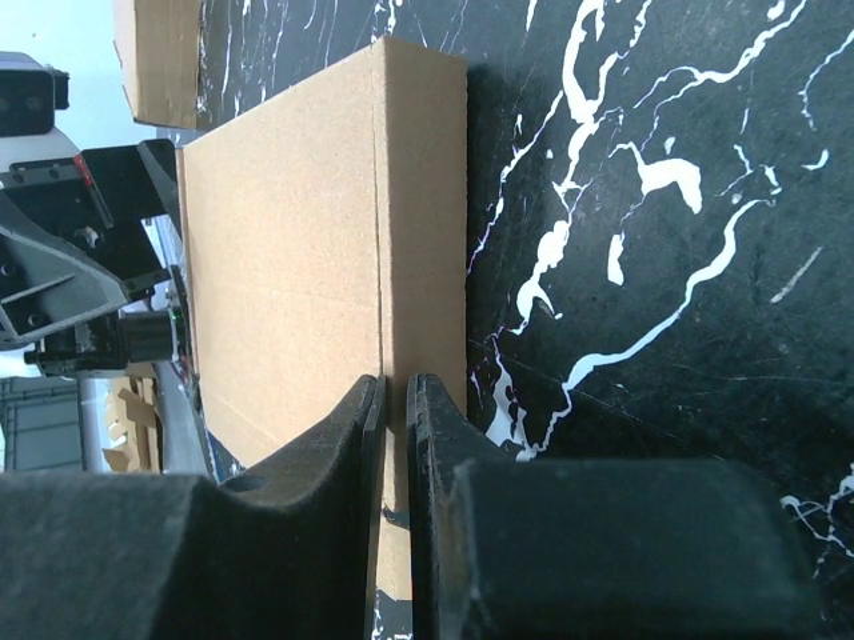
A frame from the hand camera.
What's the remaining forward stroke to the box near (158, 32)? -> 0.378 meters forward.
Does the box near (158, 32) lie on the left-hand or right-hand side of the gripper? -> I'm going with left.
